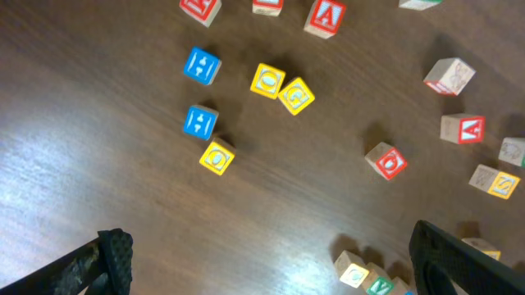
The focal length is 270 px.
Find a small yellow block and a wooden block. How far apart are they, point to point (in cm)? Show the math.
Small yellow block: at (268, 79), depth ≈ 28.7 cm
Wooden block: at (451, 74), depth ≈ 29.4 cm
Offset in the image plane ≈ 20.4 cm
Depth offset = 29.4 − 28.7 = 0.7 cm
Total distance = √(offset in the image plane² + depth offset²) = √(20.4² + 0.7²) = 20.4 cm
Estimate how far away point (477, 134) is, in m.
0.313
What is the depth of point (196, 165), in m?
0.340
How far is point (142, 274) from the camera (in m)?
0.375
